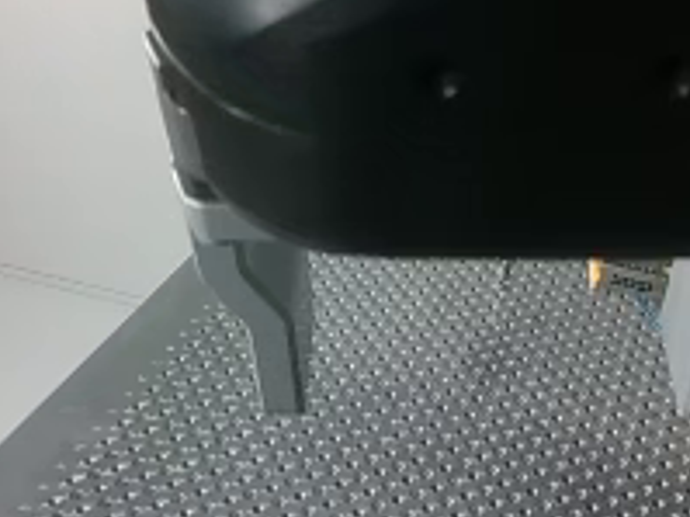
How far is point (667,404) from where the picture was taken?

roughly 756mm

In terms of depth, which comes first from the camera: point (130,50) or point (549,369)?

point (549,369)

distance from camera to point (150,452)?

roughly 704mm

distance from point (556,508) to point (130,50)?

roughly 1277mm

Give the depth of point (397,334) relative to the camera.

roughly 823mm

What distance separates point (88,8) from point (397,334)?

roughly 1105mm

